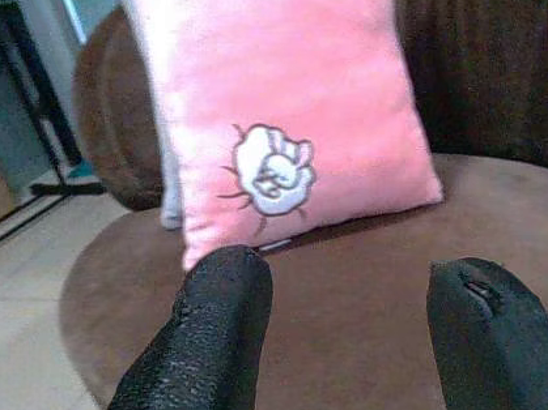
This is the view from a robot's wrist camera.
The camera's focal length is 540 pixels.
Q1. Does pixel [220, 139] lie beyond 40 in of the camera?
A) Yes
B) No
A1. B)

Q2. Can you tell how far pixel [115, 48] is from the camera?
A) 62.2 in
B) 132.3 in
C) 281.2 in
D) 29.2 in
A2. D)

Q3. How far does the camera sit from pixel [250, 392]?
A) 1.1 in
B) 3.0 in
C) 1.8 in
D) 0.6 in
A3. B)

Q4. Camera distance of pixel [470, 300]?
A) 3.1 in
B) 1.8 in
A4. A)

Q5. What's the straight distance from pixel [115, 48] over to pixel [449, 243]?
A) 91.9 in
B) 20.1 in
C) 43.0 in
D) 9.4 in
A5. B)

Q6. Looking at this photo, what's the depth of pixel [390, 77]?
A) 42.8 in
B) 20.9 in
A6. B)

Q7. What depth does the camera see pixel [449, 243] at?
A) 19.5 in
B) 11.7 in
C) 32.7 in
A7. A)

